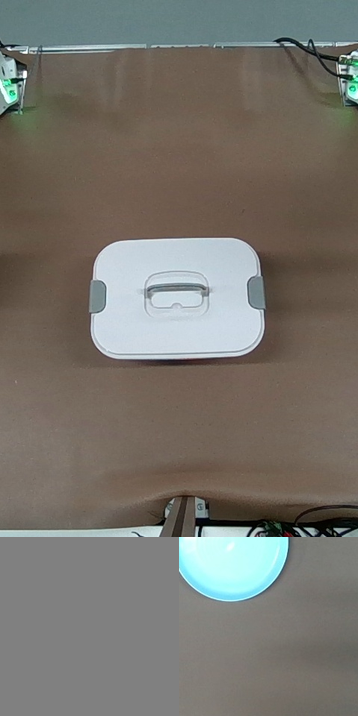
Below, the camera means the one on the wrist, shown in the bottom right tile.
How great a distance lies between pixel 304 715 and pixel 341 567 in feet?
0.885

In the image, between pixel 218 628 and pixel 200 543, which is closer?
pixel 200 543

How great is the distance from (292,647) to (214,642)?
135 millimetres

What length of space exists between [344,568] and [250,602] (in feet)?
0.542

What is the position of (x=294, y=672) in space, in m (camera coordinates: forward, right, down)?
(0.602, 0.045, 0.081)

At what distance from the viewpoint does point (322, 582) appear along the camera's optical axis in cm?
57.2

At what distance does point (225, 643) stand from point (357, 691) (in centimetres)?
24.9

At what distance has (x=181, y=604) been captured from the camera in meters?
0.571

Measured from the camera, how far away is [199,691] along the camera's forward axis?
603 mm

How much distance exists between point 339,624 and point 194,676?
268 millimetres

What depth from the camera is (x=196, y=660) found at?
59.2 cm

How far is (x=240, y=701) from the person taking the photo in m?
0.609

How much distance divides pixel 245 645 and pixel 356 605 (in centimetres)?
20.1

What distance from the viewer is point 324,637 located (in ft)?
1.940

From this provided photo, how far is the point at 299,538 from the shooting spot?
1.826 ft

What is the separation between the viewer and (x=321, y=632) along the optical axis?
58.9cm

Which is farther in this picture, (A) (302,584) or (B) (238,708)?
(B) (238,708)

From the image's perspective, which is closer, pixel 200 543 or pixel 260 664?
pixel 200 543

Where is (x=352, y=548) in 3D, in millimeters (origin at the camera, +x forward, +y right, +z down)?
(563, 136, -128)

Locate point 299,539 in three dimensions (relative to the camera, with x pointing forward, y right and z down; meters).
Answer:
(0.557, 0.050, -0.142)

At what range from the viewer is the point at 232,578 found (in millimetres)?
560
